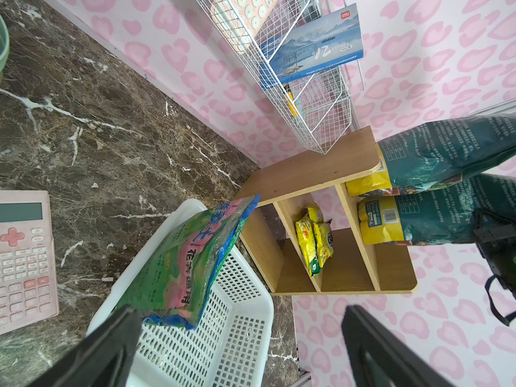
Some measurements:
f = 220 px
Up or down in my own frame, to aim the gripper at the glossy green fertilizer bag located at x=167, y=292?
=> down
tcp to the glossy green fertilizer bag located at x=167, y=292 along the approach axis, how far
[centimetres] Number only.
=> 11.7
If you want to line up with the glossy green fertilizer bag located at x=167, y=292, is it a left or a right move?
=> left
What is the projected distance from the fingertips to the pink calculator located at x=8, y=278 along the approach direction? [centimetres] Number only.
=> 12.6
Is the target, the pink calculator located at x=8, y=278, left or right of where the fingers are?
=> left
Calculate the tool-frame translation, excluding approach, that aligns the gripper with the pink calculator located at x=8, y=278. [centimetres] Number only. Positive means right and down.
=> (-28.0, 11.6)
